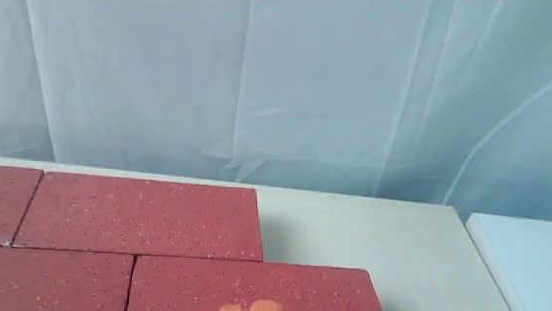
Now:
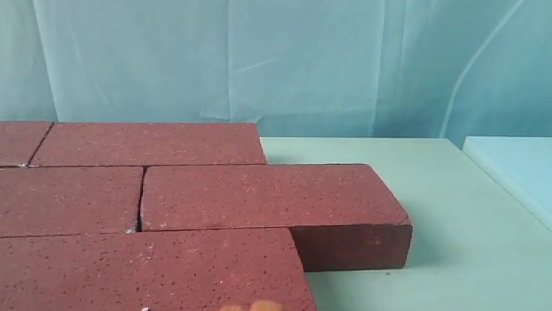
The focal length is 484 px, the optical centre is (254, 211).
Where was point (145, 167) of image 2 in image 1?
[135, 256]
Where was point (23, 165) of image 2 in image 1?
[6, 244]
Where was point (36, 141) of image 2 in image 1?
[23, 204]
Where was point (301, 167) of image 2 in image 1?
[297, 270]
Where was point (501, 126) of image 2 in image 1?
[509, 194]
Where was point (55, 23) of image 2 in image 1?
[54, 47]
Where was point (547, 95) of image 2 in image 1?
out of view
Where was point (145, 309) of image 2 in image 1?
out of view
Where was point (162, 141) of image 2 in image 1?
[156, 215]
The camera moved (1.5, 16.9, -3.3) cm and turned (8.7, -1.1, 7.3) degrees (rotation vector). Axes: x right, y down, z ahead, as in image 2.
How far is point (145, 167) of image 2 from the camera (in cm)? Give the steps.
In image 1: (135, 256)
Lens distortion: small
With the camera's turn undone = (135, 256) rotated by (-8.7, 1.1, -7.3) degrees = (153, 346)
Shift in y = 346 - 167 = 179 px
Pixels from centre = 346 - 211 = 135 px
Depth = (focal length * move down - pixels from centre * move ahead) / shift = (484 * 16.9 - 135 * (-3.3)) / 179 = (8179.6 - (-445.5)) / 179 = 8625.1 / 179 = 48.2 cm
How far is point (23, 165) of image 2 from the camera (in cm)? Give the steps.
In image 1: (6, 244)
Lens distortion: small
With the camera's turn undone = (6, 244) rotated by (-8.7, 1.1, -7.3) degrees = (22, 350)
Shift in y = 350 - 165 = 185 px
Pixels from centre = 350 - 211 = 139 px
Depth = (focal length * move down - pixels from centre * move ahead) / shift = (484 * 16.9 - 139 * (-3.3)) / 185 = (8179.6 - (-458.7)) / 185 = 8638.3 / 185 = 46.7 cm
